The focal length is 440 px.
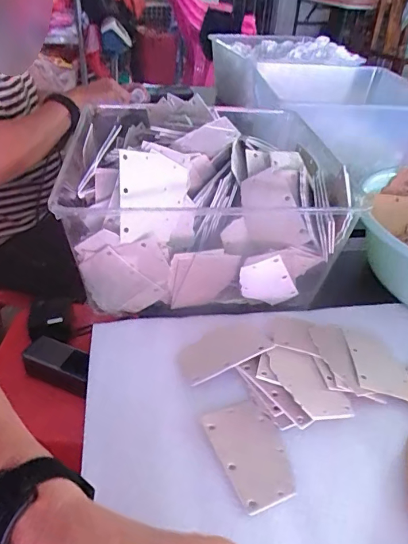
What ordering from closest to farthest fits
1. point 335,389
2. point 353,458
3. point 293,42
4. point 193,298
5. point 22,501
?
point 22,501 < point 353,458 < point 335,389 < point 193,298 < point 293,42

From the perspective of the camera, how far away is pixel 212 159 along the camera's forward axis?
512mm

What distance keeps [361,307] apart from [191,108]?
32.9 centimetres

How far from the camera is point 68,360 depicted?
0.722 m

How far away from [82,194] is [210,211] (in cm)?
15.8

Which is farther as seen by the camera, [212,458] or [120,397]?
[120,397]

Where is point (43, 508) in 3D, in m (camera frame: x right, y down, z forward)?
(-0.080, 0.118, 0.217)

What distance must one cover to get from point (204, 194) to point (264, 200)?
70 millimetres

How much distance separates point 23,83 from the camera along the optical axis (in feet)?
3.307

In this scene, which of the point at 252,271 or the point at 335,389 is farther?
the point at 252,271

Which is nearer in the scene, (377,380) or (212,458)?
(212,458)

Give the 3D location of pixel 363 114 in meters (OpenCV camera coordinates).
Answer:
(0.266, -0.262, 0.727)

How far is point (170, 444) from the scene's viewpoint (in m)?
0.360

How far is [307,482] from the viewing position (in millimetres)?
334

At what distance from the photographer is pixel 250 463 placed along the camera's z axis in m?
0.339

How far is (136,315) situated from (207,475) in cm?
19.0

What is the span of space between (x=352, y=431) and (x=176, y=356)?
6.81 inches

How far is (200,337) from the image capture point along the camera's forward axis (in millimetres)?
441

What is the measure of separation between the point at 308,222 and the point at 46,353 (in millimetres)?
506

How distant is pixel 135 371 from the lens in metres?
0.423

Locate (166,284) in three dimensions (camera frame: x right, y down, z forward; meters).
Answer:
(-0.038, 0.013, 0.448)

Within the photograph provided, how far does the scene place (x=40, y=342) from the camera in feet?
2.487

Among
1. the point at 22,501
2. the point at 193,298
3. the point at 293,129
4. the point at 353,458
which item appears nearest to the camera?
the point at 22,501
